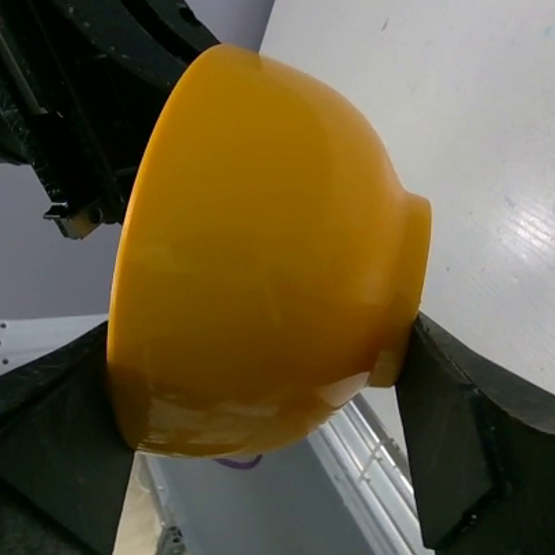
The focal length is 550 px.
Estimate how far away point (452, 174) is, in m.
0.446
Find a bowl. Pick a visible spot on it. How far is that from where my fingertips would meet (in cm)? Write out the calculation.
Where the fingertips would meet: at (272, 314), depth ≈ 14.9 cm
Bowl: at (254, 250), depth ≈ 10.4 cm
Ahead = object depth − fingertip depth = 10.4 − 14.9 = -4.5 cm
Right of the fingertips ≈ -0.2 cm
Down from the fingertips ≈ -1.8 cm
Total distance = √(ahead² + right² + down²) = √((-4.5)² + (-0.2)² + (-1.8)²) = 4.9 cm
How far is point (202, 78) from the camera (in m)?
0.112
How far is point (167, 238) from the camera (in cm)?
10.1
